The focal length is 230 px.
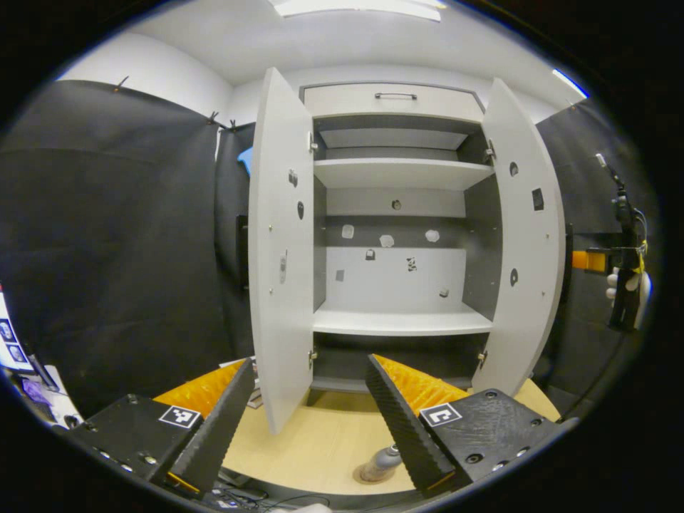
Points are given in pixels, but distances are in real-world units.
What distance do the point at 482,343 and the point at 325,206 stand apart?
26.52 inches

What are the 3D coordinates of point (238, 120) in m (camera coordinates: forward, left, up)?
(0.952, 0.539, 0.863)

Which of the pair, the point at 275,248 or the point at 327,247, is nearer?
the point at 275,248

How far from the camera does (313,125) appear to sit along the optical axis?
0.516 metres

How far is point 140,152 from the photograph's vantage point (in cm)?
51.0

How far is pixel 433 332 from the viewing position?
0.486m

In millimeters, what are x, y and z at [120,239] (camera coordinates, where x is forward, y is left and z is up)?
(499, 751, 72)

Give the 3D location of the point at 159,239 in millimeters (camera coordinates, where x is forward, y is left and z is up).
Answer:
(674, 698, 79)

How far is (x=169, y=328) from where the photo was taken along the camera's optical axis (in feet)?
2.295

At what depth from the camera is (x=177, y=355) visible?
714 mm

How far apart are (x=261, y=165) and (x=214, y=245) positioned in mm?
909

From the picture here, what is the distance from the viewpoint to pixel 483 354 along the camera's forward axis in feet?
1.498

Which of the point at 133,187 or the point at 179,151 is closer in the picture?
the point at 133,187

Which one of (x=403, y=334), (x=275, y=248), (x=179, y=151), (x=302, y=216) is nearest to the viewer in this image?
(x=275, y=248)

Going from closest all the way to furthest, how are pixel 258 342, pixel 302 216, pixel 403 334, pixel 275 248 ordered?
pixel 258 342 → pixel 275 248 → pixel 302 216 → pixel 403 334

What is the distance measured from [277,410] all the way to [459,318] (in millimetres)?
520

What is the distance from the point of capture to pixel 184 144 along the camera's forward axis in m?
0.707

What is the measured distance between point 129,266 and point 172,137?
0.633 metres

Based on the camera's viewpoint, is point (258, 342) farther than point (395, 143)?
No

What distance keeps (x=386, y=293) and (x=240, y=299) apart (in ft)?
2.341

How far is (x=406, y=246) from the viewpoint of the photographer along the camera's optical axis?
2.433 feet

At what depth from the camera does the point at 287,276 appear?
0.359 metres

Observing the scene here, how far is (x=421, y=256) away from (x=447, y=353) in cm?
39.1
